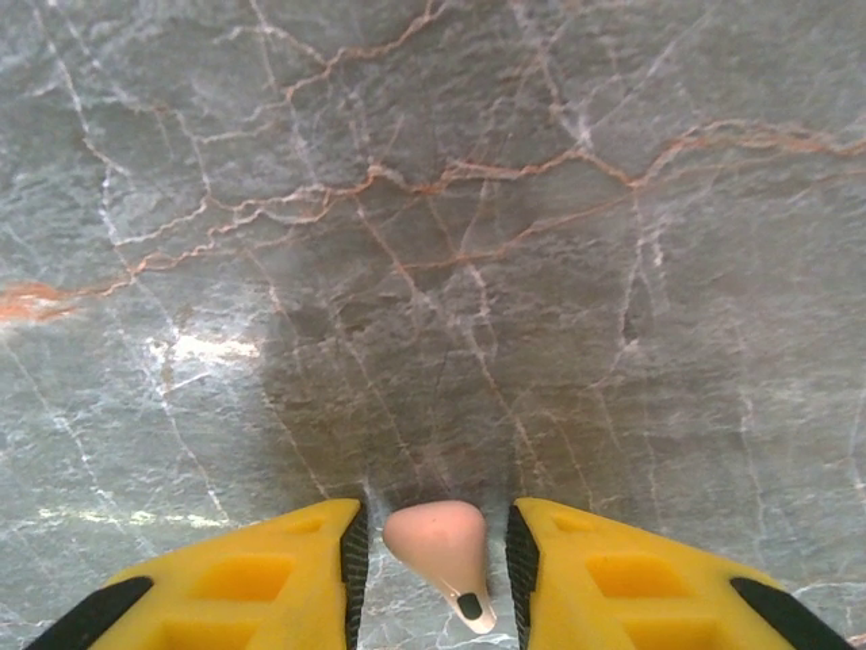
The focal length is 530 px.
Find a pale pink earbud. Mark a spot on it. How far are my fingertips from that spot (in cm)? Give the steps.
Where the fingertips would meet: pixel (440, 519), depth ≈ 9.3 cm
Pale pink earbud: pixel (437, 538), depth ≈ 8.6 cm
Forward = object depth - fingertip depth = 8.6 - 9.3 = -0.7 cm
Right of the fingertips ≈ 0.0 cm
Down from the fingertips ≈ 0.0 cm
Total distance = √(forward² + right² + down²) = √((-0.7)² + 0.0² + 0.0²) = 0.7 cm
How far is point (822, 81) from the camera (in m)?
0.062
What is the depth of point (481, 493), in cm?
8.9
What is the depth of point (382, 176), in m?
0.068
